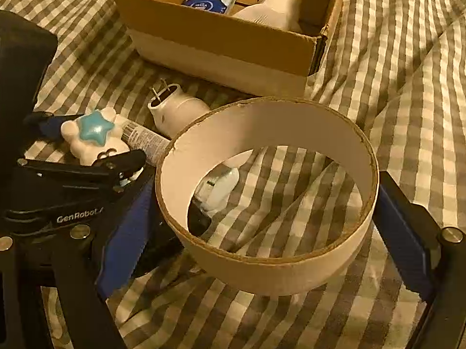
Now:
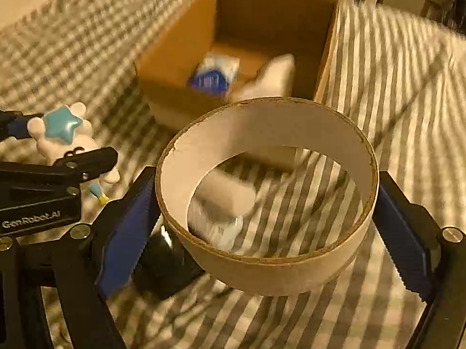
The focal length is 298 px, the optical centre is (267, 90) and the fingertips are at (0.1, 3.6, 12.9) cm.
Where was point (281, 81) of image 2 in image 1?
[287, 5]
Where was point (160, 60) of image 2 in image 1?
out of view
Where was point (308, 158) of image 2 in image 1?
[320, 95]
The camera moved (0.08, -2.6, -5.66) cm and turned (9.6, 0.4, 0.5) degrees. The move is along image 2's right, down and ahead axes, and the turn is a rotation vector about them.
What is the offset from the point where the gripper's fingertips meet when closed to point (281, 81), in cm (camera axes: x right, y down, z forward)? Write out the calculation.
In image 1: (287, 5)
Lens distortion: too large to triangulate
Estimated depth: about 34.5 cm
Right of the camera = (x - centre x) * depth / focal length = (281 - 267) * 34.5 / 298 = 1.6 cm
Down from the camera = (y - centre y) * depth / focal length = (81 - 90) * 34.5 / 298 = -1.0 cm
From the fingertips = (right, down, depth) - fingertips = (1.6, -1.0, 34.5) - (0.1, 3.6, 12.9) = (1.5, -4.6, 21.6) cm
Between the fingers? no
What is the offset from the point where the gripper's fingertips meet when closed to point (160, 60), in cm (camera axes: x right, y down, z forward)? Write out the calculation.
In image 1: out of view, so can't triangulate
Estimated depth: about 32.3 cm
Right of the camera: about -12.2 cm
Down from the camera: about -3.5 cm
From the fingertips = (right, down, depth) - fingertips = (-12.2, -3.5, 32.3) - (0.1, 3.6, 12.9) = (-12.3, -7.1, 19.4) cm
Between the fingers? no
